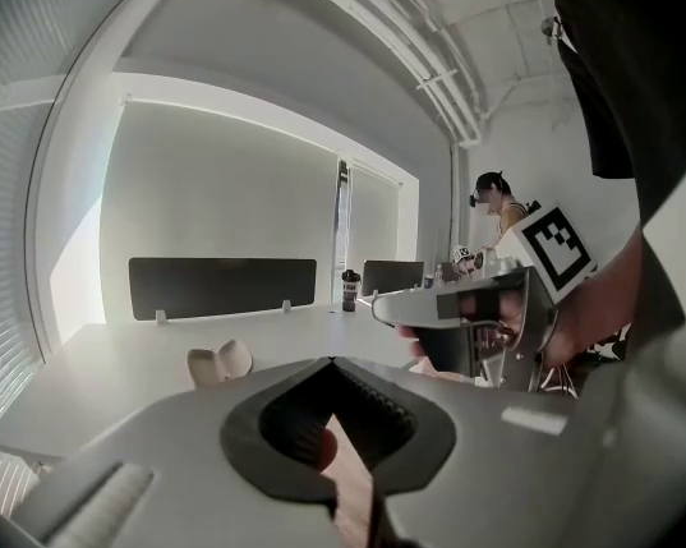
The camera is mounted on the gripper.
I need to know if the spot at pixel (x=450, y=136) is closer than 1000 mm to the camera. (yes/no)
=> No.
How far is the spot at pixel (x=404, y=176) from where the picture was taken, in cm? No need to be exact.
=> I'd estimate 160 cm.
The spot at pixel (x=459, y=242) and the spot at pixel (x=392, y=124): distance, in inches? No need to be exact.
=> It's about 71 in.
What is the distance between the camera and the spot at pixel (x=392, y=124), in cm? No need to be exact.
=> That's 136 cm.
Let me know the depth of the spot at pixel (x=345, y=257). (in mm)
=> Around 1387 mm.
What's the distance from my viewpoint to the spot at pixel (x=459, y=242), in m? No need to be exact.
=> About 2.44 m.
